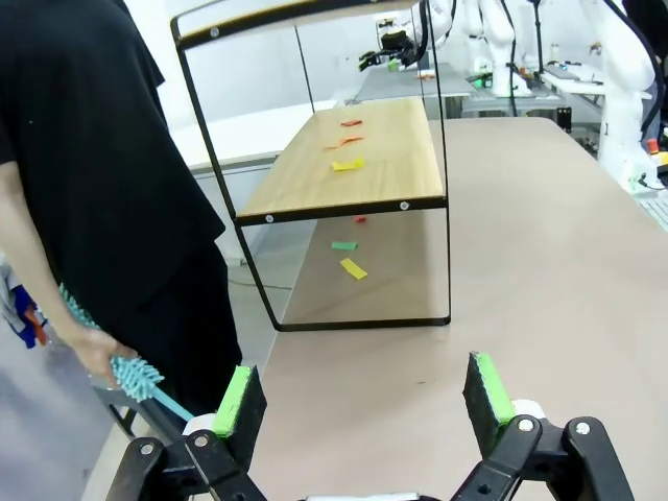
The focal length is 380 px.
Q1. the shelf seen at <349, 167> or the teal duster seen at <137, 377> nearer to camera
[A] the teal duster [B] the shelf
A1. B

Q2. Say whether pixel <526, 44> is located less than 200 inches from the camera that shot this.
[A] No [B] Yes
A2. B

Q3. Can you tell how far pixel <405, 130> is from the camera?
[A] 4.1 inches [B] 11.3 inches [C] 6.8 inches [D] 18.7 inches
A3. D

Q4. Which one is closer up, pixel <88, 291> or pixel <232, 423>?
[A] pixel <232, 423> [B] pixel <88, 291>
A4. A

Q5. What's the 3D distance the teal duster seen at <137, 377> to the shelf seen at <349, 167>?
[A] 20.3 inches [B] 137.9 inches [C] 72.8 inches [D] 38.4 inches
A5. A

